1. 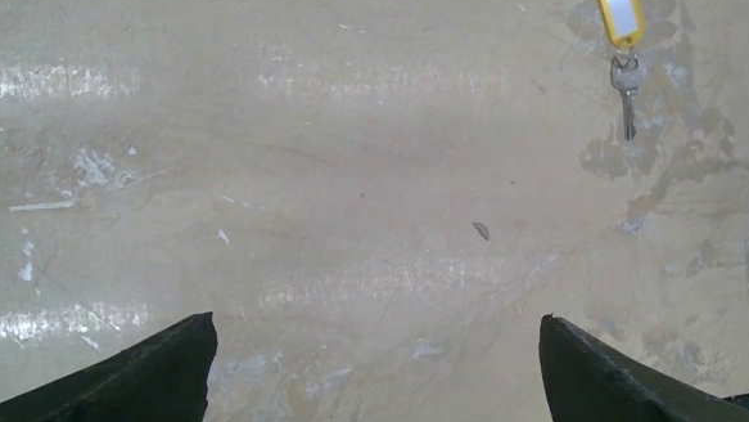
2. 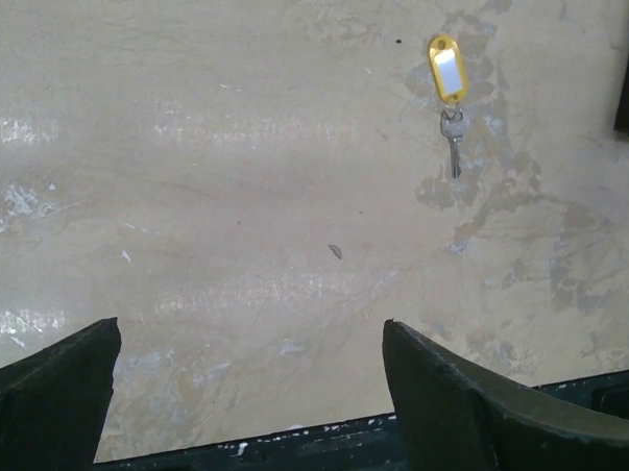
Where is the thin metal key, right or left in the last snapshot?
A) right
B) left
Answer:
A) right
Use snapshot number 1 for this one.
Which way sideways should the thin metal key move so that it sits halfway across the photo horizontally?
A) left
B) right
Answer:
A) left
